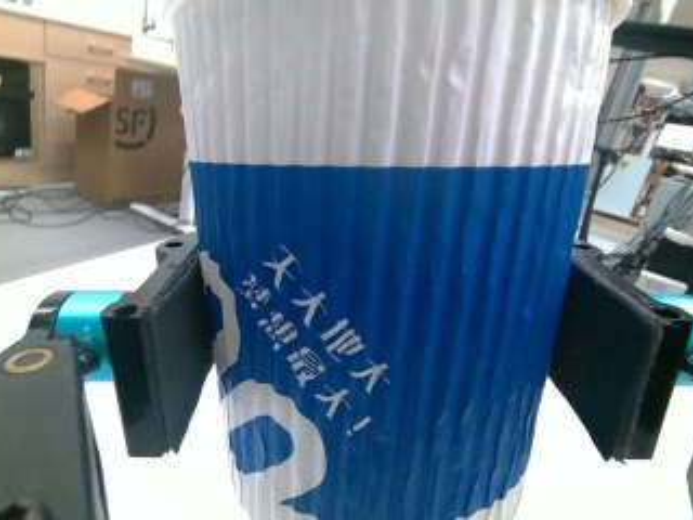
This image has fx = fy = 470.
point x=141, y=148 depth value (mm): 2292
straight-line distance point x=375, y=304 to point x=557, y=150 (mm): 35
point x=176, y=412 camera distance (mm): 82
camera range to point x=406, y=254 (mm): 68
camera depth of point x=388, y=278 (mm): 69
